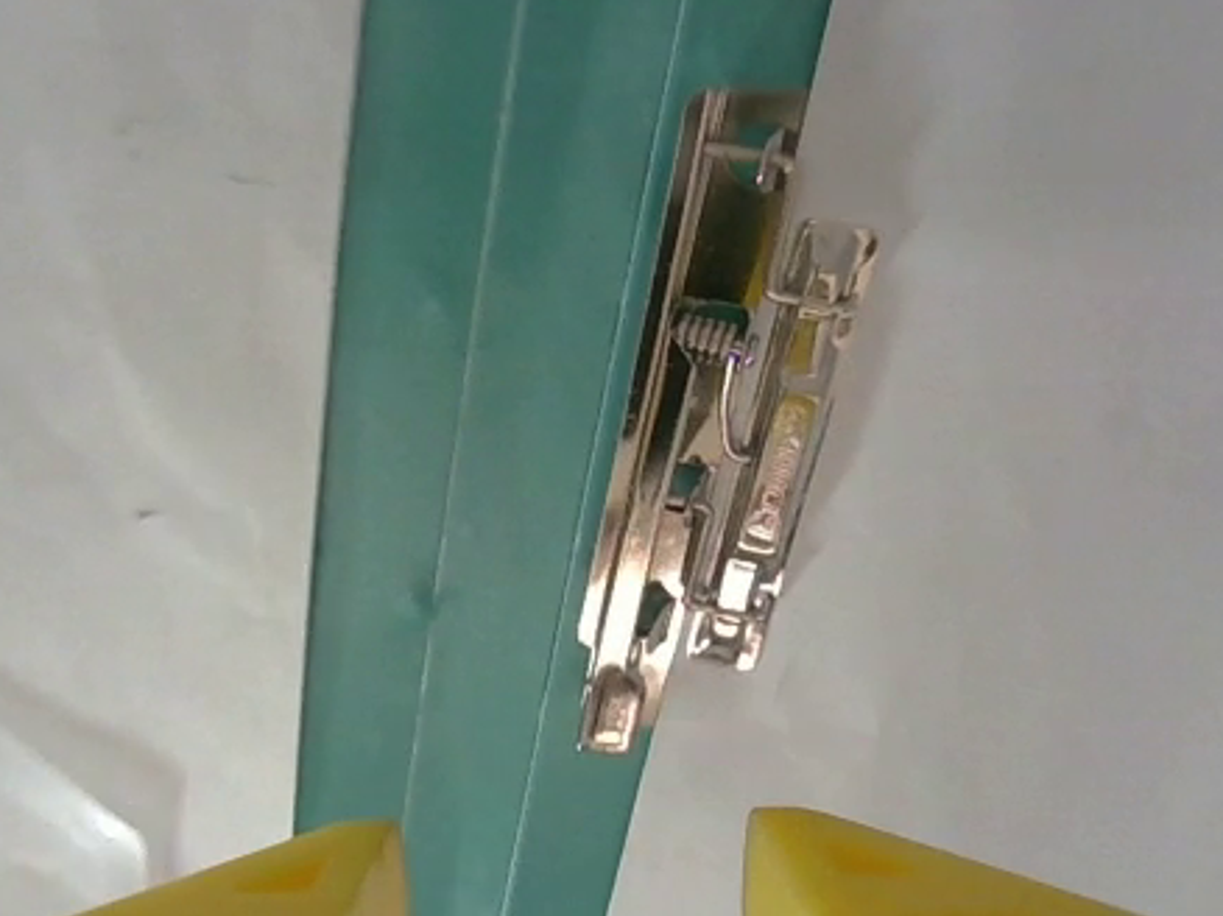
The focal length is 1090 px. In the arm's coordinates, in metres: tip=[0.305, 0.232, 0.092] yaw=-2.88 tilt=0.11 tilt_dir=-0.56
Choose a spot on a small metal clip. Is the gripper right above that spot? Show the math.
Small metal clip: pixel (730, 425)
Going straight down, the gripper lands at: (610, 506)
Offset right in the picture ≈ 0.018 m
Offset up in the picture ≈ 0.013 m
Picture right, in the arm's axes = (cos(yaw), sin(yaw)) = (cos(-2.88), sin(-2.88)) = (-0.966, -0.259)
Picture up, in the arm's axes = (-sin(yaw), cos(yaw)) = (0.259, -0.966)
Move = offset right × picture right + offset up × picture up = 0.018 × (-0.966, -0.259) + 0.013 × (0.259, -0.966) = (-0.014, -0.017) m
Target = tip + move = (0.305, 0.232) + (-0.014, -0.017) = (0.291, 0.215) m
Distance to move = √((-0.014)² + (-0.017)²) = 0.022 m
Lined up (within 0.02 m)? 0.022 ≥ 0.02, so no
